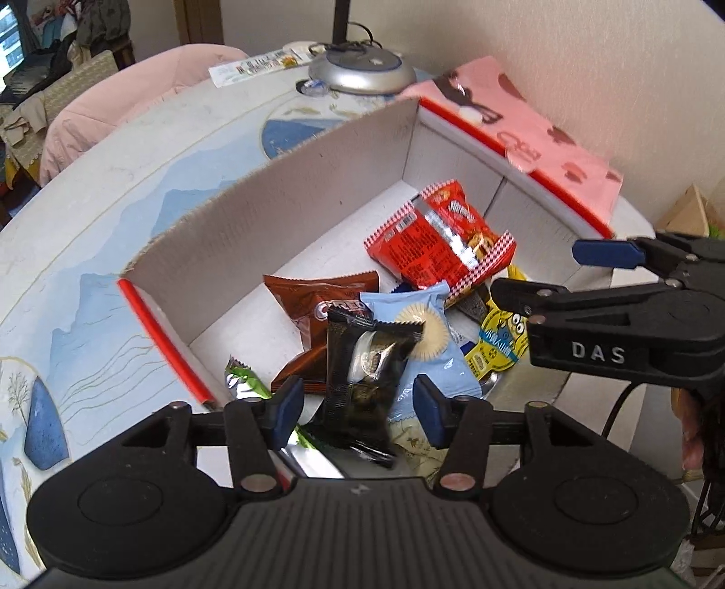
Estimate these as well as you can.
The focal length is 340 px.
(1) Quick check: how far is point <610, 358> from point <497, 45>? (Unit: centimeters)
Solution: 59.4 cm
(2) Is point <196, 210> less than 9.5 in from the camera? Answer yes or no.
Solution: Yes
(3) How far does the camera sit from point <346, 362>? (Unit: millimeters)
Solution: 160 mm
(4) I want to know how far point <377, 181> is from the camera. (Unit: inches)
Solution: 12.4 in
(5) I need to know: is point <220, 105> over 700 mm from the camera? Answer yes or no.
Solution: No
